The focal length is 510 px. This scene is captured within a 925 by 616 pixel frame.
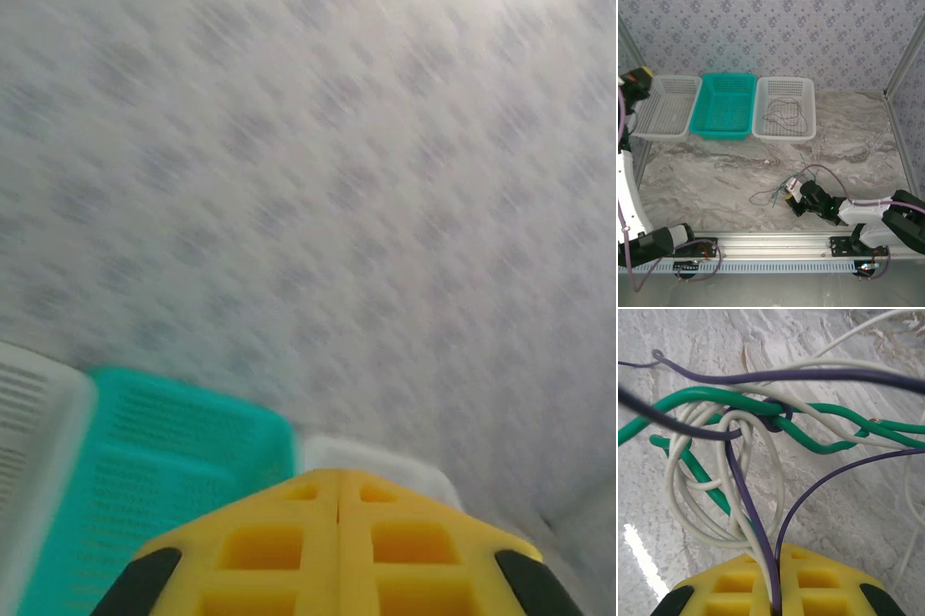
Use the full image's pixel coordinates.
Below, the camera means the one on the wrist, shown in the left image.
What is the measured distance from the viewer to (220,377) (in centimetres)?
64.9

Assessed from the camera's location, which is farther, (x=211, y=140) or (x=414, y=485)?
(x=414, y=485)

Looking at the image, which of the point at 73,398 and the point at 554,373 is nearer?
the point at 73,398

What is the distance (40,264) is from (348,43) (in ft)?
1.211

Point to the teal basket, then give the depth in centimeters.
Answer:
[158, 477], 63.8 centimeters

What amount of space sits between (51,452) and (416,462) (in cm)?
49.0

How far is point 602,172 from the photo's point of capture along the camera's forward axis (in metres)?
0.545

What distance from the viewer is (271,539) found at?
7.3 centimetres

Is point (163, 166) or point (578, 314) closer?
point (163, 166)

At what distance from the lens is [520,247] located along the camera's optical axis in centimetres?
59.1

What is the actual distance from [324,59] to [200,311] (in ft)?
0.974

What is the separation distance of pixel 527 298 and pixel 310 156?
35.1 cm

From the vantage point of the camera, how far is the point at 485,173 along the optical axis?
0.528 metres

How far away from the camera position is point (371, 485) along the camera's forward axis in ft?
0.273

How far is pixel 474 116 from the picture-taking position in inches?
19.20

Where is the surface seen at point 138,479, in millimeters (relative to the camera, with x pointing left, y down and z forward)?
(206, 210, 624)

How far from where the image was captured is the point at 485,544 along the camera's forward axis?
0.064 m

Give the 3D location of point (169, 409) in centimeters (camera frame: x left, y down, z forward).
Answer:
(17.1, 12.5, 63.4)
